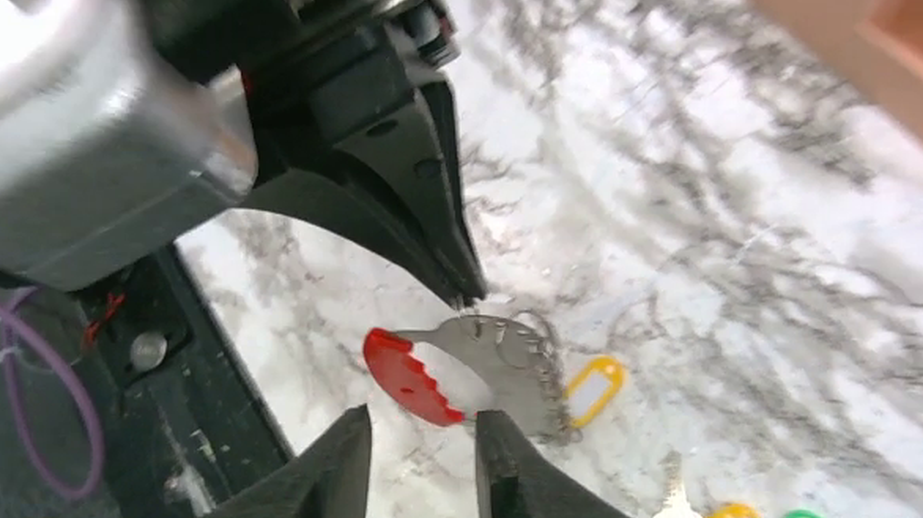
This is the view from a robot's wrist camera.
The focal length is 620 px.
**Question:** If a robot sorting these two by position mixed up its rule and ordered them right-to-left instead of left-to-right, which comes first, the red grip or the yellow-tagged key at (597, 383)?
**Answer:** the yellow-tagged key

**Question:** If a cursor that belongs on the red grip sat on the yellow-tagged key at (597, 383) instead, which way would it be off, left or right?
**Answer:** right

